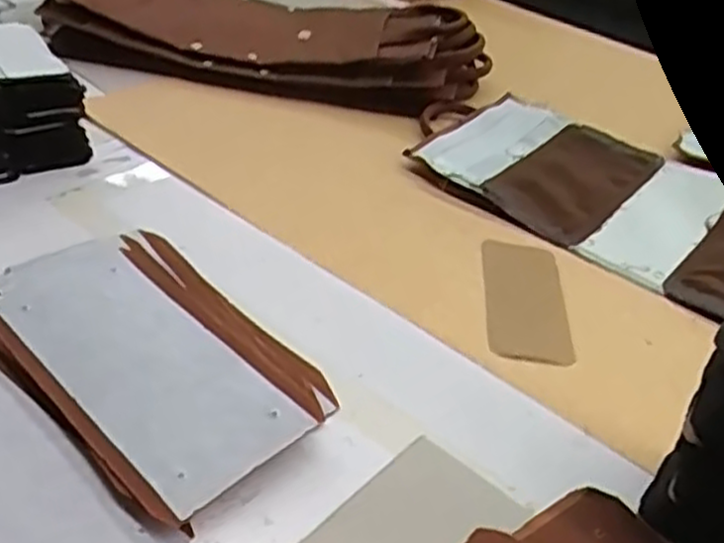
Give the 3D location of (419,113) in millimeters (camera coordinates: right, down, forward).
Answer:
(70, -193, 935)

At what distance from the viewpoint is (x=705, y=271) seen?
739mm

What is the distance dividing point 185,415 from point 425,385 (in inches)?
7.03

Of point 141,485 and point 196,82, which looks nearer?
point 141,485

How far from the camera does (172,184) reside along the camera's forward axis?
763 millimetres

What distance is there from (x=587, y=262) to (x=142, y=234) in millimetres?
417

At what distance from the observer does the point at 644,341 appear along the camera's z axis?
65.5cm

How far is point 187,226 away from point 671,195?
51.6 cm

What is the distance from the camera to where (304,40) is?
1.058 metres

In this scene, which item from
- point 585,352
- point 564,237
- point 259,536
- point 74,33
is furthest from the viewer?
point 74,33

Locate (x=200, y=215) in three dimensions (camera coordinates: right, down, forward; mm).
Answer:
(-152, -53, 723)

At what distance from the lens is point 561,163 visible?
2.850ft

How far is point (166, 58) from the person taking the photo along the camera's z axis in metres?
0.966

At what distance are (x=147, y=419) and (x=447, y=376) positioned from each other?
0.731 ft

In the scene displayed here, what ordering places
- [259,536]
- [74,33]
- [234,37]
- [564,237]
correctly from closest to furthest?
1. [259,536]
2. [564,237]
3. [74,33]
4. [234,37]

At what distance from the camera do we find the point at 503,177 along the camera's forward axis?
2.726 ft

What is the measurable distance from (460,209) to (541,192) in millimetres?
101

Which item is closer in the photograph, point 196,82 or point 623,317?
point 623,317

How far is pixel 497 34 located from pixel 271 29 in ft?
1.043

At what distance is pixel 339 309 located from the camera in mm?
635

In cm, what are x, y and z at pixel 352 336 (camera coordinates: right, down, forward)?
(-0.8, 5.2, 61.5)

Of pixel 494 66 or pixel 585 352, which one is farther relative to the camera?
pixel 494 66

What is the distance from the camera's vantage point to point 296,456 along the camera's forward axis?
20.29 inches
